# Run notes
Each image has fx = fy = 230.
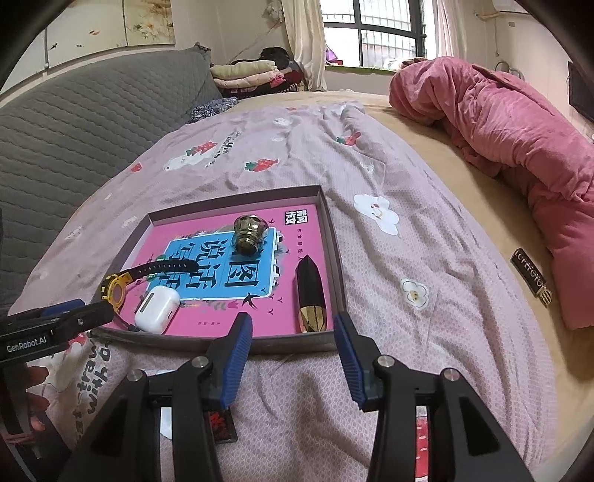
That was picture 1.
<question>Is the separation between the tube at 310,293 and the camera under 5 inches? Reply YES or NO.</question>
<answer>NO</answer>
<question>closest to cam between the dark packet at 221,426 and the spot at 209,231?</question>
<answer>The dark packet at 221,426</answer>
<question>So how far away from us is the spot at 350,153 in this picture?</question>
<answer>Roughly 18 inches</answer>
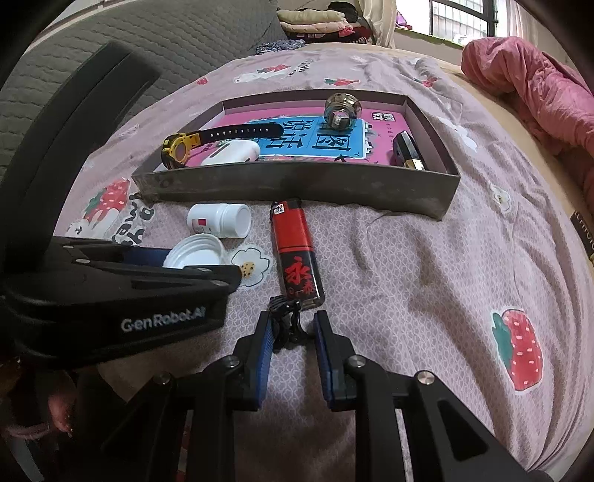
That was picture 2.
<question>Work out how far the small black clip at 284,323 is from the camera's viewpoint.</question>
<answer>Roughly 5 inches</answer>
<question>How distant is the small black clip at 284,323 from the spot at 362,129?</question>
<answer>Roughly 9 inches</answer>
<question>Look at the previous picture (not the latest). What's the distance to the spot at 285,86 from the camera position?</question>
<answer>Roughly 57 inches</answer>
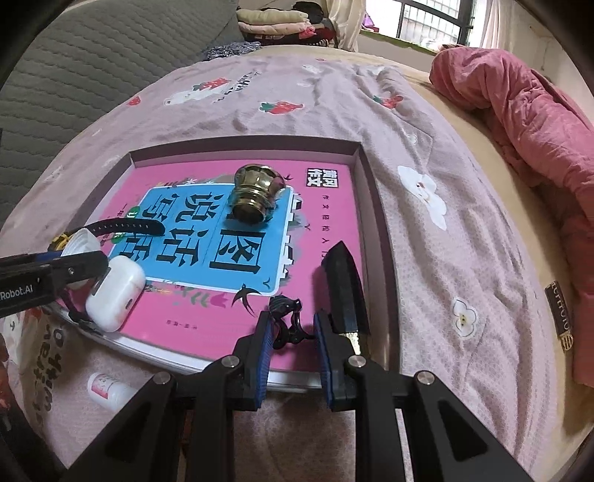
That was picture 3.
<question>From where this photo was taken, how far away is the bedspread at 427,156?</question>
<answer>Roughly 10 inches</answer>
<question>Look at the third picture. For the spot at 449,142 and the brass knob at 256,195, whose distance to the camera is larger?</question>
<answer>The spot at 449,142</answer>
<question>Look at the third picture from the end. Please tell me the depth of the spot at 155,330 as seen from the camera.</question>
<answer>Roughly 7 inches</answer>
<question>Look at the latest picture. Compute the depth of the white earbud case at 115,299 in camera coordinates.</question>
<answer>Roughly 5 inches</answer>
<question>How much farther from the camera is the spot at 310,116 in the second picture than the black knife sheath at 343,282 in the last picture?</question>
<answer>5 inches</answer>
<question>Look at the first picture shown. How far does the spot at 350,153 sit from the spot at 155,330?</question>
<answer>Roughly 19 inches</answer>
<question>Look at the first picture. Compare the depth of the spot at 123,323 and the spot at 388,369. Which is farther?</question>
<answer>The spot at 123,323</answer>
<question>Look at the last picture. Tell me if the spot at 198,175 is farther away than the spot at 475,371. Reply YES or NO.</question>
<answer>YES</answer>
